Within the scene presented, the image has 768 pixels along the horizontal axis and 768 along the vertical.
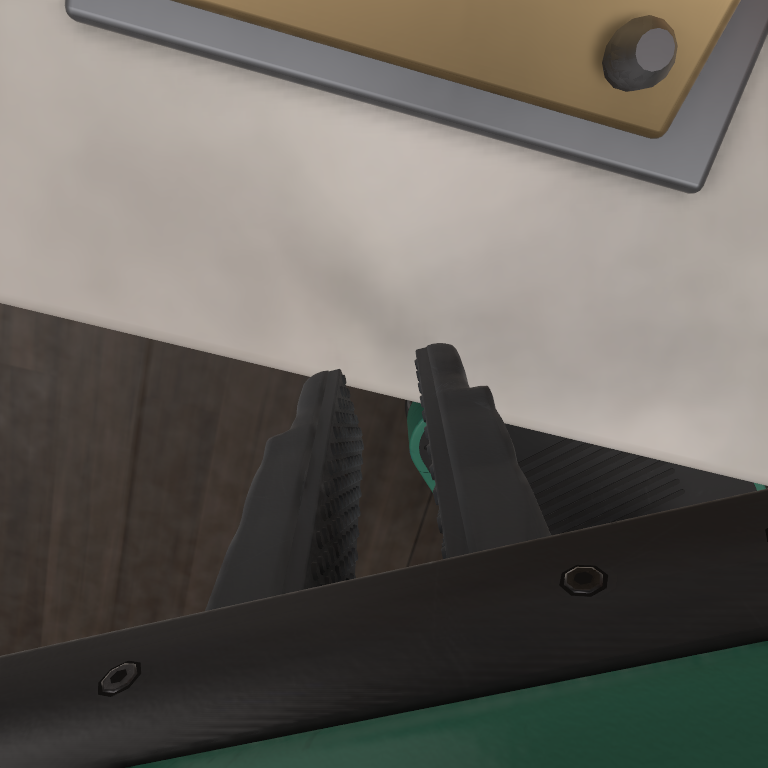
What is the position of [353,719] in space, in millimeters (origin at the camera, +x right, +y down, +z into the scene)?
(-3, 30, 59)

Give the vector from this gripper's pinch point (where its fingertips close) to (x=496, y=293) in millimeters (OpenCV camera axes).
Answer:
(37, -35, 38)

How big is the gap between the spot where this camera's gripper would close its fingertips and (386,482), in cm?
115.8

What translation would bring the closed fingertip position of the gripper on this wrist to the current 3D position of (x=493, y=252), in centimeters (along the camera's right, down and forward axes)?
(3.6, -4.8, 3.3)

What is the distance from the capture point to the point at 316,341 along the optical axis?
0.230 m

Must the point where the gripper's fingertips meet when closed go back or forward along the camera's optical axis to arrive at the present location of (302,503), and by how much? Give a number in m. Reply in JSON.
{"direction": "back", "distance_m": 0.068}

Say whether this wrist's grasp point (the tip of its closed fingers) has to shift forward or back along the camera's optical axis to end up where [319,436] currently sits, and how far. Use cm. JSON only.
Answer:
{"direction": "back", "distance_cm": 4.3}

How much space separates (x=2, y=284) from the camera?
222mm

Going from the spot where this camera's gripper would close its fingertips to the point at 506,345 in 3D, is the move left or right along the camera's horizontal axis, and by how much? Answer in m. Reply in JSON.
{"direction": "right", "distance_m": 0.042}

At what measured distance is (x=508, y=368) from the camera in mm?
234

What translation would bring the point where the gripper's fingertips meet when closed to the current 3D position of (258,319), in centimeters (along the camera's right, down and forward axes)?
(-4.5, -2.6, 4.1)

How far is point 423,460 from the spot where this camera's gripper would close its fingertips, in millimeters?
846

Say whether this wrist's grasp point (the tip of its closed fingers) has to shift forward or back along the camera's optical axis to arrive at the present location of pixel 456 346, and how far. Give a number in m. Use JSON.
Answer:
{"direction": "forward", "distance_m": 0.045}

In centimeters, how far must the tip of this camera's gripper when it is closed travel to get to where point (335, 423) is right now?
3.5

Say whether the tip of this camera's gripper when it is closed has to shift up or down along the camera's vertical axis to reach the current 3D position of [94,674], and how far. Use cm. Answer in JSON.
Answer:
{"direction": "down", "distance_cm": 2.9}

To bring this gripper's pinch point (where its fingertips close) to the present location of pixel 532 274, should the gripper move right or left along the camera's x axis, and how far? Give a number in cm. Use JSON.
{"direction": "right", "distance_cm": 4.9}

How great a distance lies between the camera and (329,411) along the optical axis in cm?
15.5

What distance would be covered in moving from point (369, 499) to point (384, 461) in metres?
0.094

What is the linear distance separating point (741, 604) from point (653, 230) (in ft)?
0.598

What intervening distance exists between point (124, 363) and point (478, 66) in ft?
3.831
